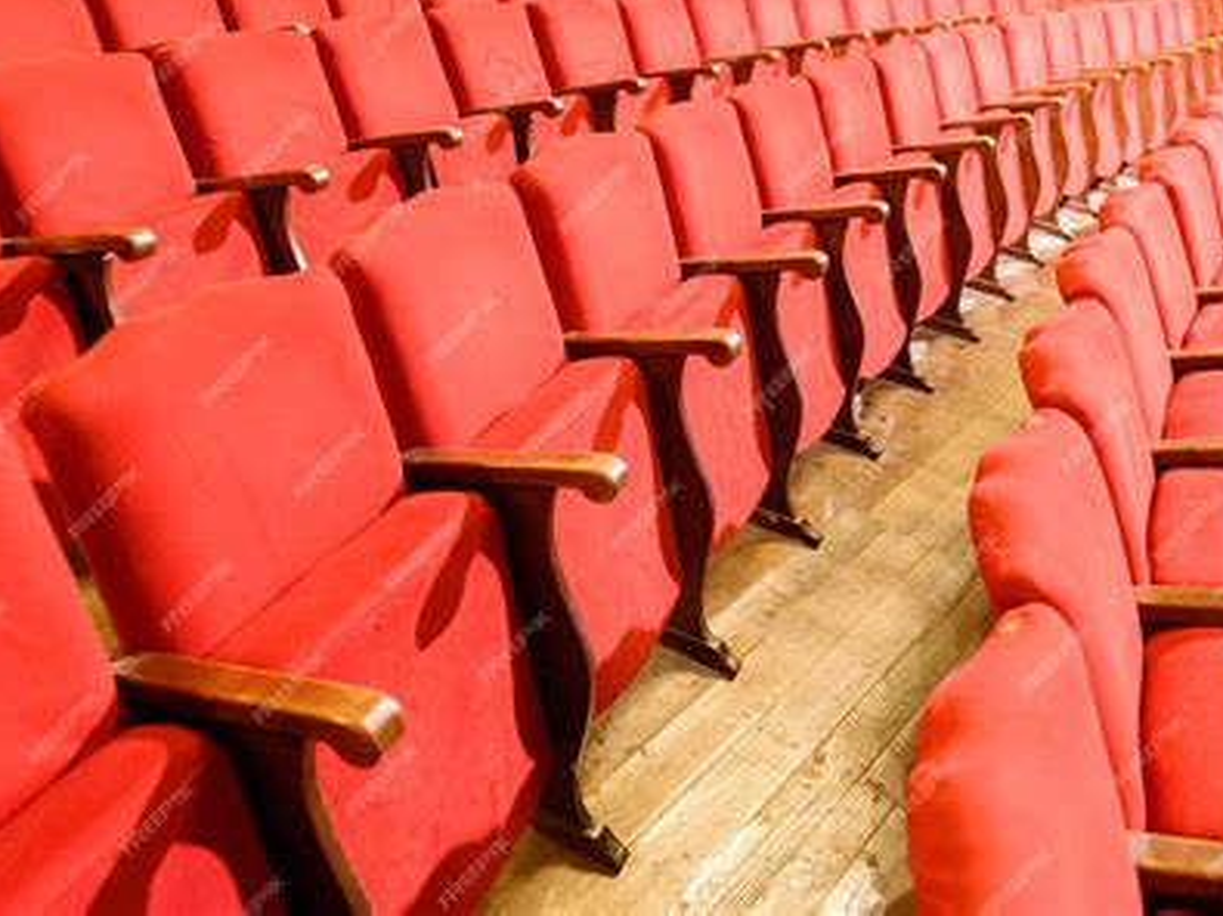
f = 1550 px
the red theater seat at (534,403) measured length	2.9 ft
the varnished wood armrest at (267,700) depth (from camera)	4.7 ft
